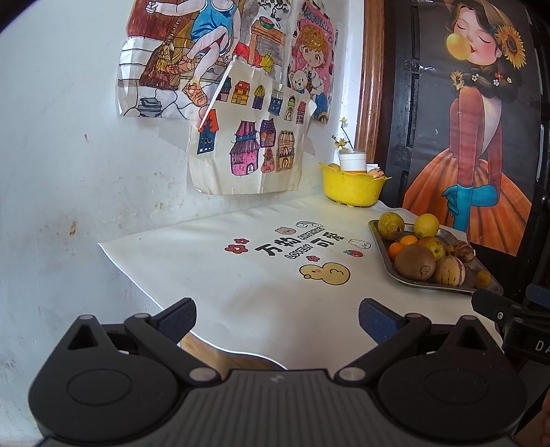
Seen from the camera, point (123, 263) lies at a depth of 10 inches.
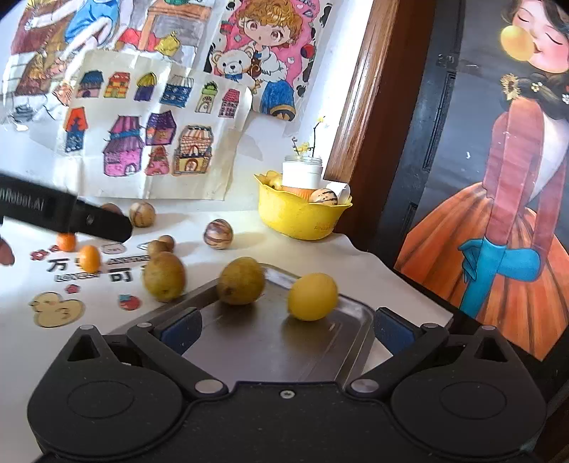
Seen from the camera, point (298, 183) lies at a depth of 20 inches.
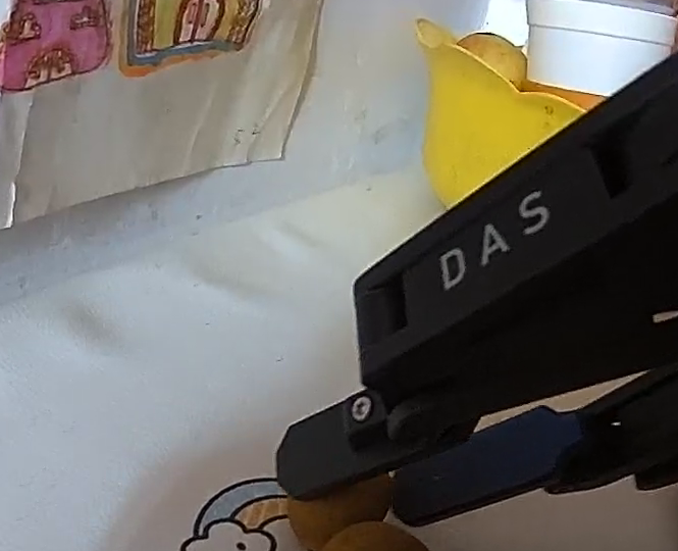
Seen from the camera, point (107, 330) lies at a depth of 10 inches.
